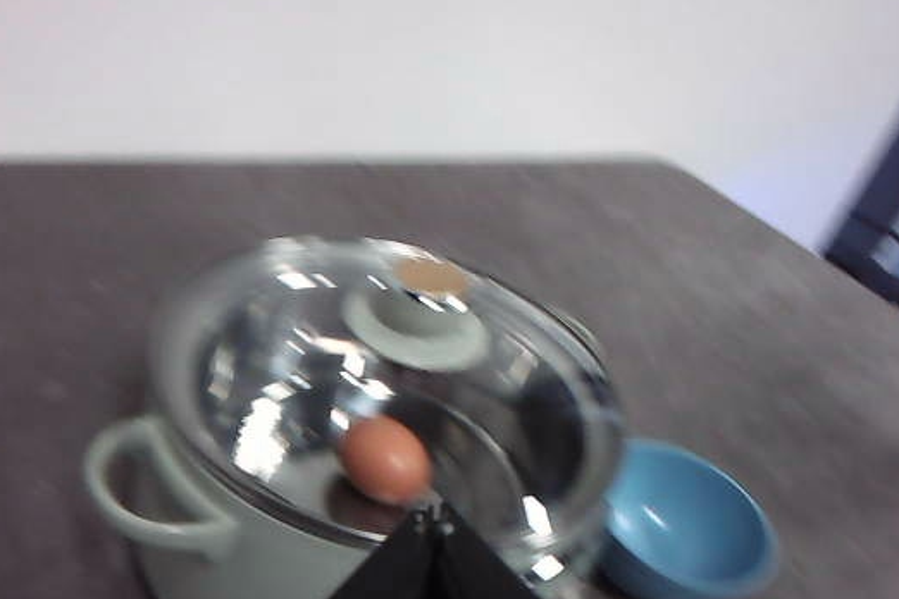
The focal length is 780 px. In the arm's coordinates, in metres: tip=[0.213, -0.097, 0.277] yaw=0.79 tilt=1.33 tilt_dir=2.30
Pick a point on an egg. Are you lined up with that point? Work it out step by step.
Egg: at (388, 460)
Going straight down, the gripper lands: below the image
Offset right in the image ~ 0.018 m
Offset up in the image ~ 0.233 m
Image right, in the arm's axes = (cos(yaw), sin(yaw)) = (cos(0.79), sin(0.79)) = (0.704, 0.710)
Image up, in the arm's axes = (-sin(yaw), cos(yaw)) = (-0.710, 0.704)
Move = offset right * image right + offset up * image up = 0.018 * (0.704, 0.710) + 0.233 * (-0.710, 0.704) = (-0.153, 0.177) m
Goal = tip + move = (0.213, -0.097) + (-0.153, 0.177) = (0.060, 0.080) m
Length of the move = sqrt((-0.153)**2 + 0.177**2) = 0.234 m
Lined up (within 0.02 m)? 0.234 >= 0.02, so no
